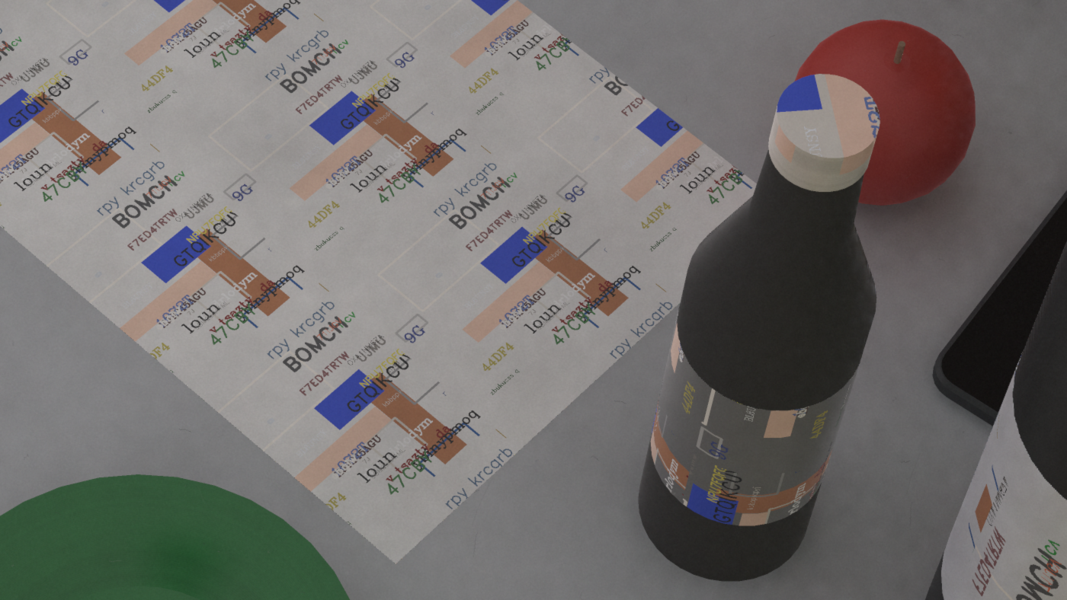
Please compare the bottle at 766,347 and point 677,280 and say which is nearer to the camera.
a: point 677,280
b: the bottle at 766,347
b
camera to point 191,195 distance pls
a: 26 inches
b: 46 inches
b
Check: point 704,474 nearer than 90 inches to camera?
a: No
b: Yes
b
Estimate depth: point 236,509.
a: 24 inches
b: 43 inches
b
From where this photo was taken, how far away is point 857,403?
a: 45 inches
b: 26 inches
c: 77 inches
a
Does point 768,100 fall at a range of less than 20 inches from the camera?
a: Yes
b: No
b
